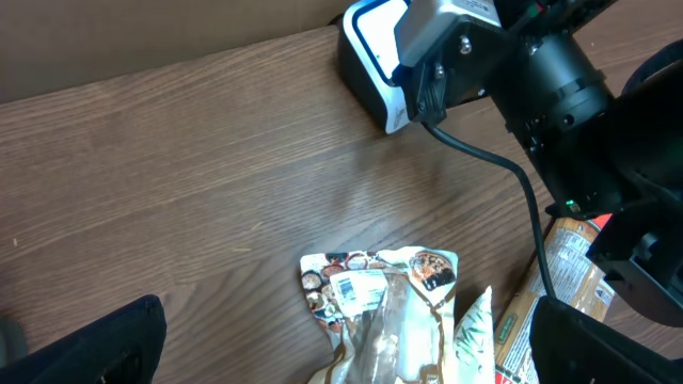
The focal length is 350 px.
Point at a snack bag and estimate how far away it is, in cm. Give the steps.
Location: (380, 293)
Edges: (314, 315), (453, 315)
Size in the image = 453 - 314 = 139 px
Real size ≈ 13.2 cm
Distance from the camera = focal length * real size / size in the image = 350 * 13.2 / 139 = 33.2 cm
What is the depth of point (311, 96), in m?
0.413
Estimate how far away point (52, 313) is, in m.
0.324
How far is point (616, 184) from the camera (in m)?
0.191
